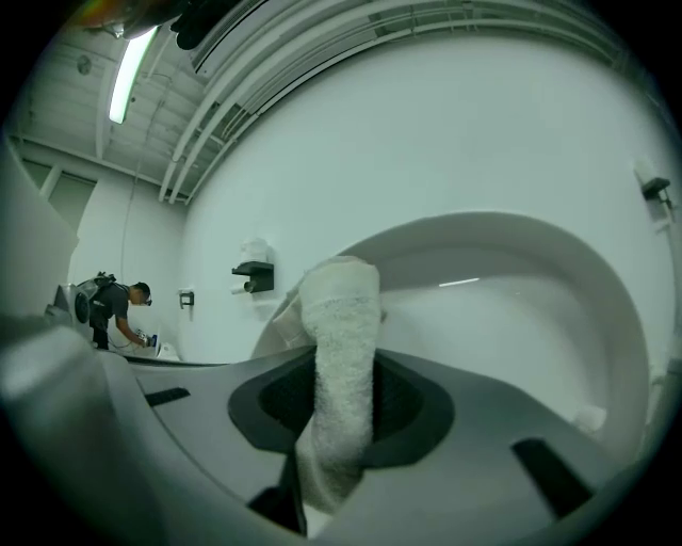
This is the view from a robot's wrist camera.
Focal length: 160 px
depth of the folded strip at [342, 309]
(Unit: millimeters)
About 86mm.
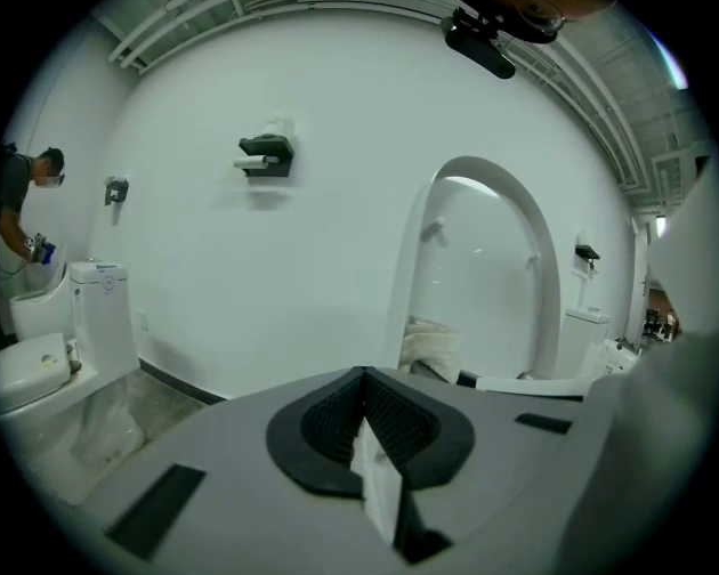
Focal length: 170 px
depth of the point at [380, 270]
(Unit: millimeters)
About 551mm.
